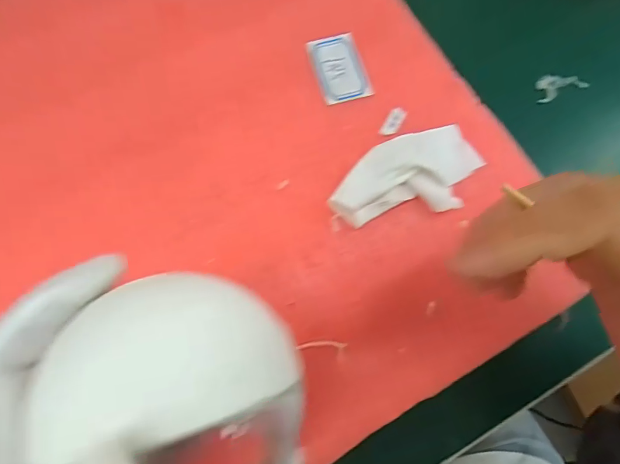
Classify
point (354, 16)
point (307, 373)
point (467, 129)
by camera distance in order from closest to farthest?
1. point (307, 373)
2. point (467, 129)
3. point (354, 16)

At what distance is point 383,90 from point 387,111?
0.014 meters

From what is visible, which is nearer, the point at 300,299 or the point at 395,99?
the point at 300,299

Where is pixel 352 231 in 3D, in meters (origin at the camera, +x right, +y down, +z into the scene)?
(0.023, 0.000, 0.220)

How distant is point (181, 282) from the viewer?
0.435 feet

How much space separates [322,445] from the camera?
19.4 cm

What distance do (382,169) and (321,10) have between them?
0.128 m

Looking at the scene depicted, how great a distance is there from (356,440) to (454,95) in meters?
0.198

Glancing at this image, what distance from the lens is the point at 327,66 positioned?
9.82 inches

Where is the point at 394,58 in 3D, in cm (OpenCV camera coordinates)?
(5.2, -10.7, 25.3)

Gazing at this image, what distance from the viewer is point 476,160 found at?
0.232 m

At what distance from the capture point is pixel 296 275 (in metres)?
0.217

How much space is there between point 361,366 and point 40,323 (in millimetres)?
138

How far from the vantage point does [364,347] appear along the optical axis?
20.3cm

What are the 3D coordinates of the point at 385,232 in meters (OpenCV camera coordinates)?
(0.040, 0.000, 0.219)

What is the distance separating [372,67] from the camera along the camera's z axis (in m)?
0.251

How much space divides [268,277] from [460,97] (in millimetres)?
155

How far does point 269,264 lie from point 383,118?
0.357 feet

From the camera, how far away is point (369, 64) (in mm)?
252

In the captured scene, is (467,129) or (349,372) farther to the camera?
(467,129)

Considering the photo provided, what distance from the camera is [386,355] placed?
20.4cm

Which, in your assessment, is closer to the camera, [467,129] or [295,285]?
[295,285]

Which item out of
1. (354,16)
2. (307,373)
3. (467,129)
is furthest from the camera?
(354,16)
